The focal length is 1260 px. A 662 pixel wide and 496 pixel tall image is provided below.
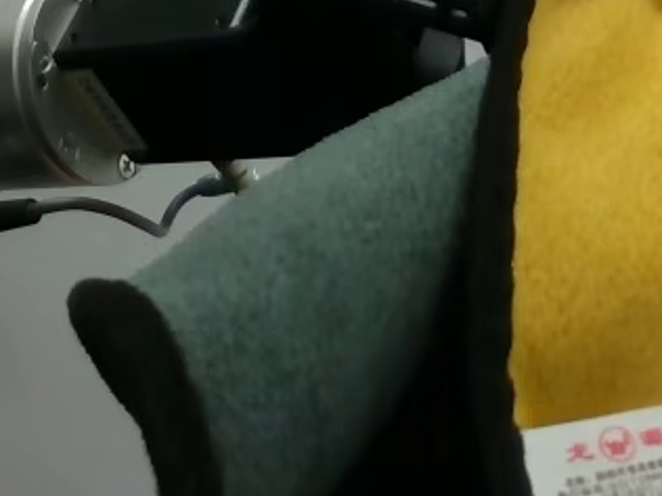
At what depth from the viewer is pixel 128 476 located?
0.707 metres

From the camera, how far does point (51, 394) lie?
2.235 feet

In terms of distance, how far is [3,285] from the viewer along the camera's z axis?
26.18 inches

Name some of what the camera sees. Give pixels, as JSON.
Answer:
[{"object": "white care label", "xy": [621, 482]}, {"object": "towel", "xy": [344, 321]}]

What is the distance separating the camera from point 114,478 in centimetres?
70.2
